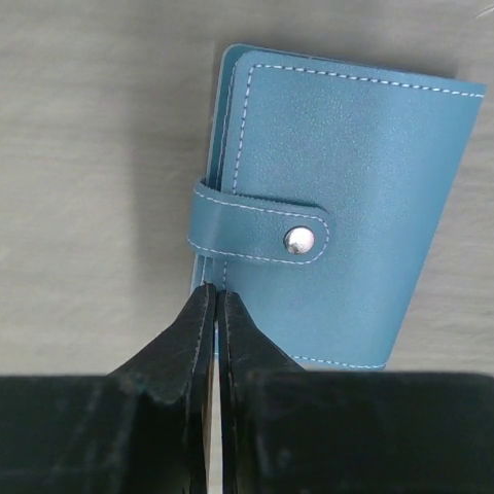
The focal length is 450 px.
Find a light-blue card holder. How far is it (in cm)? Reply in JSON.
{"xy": [341, 136], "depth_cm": 12.8}
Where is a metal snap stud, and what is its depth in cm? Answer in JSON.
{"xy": [298, 237], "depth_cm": 13.7}
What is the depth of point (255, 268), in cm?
14.4
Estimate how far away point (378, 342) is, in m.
0.158
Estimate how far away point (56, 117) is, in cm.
14.1
